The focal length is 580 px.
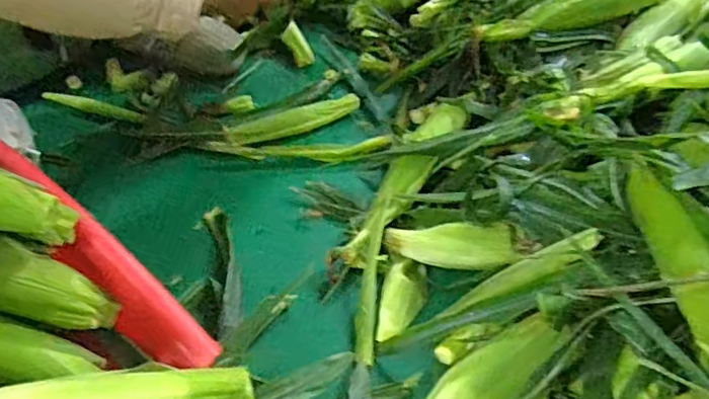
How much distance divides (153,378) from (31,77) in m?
0.566

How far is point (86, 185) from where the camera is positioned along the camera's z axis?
0.710 metres

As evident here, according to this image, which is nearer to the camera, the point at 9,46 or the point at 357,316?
the point at 357,316

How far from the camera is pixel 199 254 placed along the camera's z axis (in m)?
0.680

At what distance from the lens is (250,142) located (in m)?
0.770

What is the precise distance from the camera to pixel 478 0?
29.06 inches

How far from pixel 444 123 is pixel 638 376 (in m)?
0.371

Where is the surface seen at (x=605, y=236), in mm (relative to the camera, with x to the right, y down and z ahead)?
(231, 34, 533)

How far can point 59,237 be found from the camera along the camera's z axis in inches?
18.25

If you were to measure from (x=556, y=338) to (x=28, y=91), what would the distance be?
0.756 metres

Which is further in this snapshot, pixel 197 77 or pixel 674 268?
pixel 197 77

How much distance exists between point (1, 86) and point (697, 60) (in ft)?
2.825

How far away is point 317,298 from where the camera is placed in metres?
0.629

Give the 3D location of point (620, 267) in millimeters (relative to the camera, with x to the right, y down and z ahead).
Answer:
(235, 60, 511)

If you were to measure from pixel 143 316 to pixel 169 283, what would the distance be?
13.9 cm

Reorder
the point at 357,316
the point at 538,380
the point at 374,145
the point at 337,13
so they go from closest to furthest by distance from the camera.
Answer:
1. the point at 538,380
2. the point at 357,316
3. the point at 374,145
4. the point at 337,13

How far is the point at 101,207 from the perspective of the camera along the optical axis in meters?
0.702

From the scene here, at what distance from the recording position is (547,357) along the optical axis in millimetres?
501

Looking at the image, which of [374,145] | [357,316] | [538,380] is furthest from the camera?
[374,145]

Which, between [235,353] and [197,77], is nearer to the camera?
[235,353]

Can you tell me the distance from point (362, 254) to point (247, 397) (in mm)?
241

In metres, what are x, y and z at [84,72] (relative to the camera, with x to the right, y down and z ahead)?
(-0.403, -0.190, 0.863)

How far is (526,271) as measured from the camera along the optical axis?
1.793 ft
